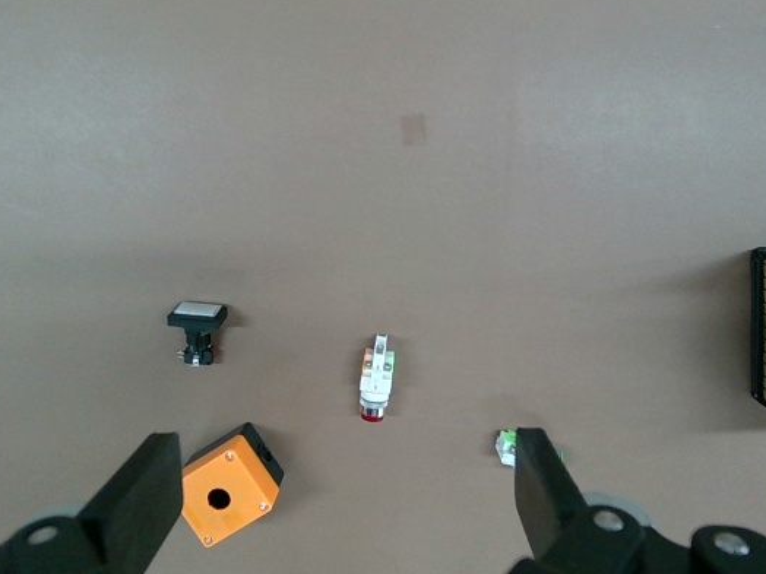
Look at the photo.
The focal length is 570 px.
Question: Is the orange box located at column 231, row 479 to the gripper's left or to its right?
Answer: Left.

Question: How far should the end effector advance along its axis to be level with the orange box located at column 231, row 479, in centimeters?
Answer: 34.7 cm.

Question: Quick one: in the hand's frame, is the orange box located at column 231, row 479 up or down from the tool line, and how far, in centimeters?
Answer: 20.3 cm down.

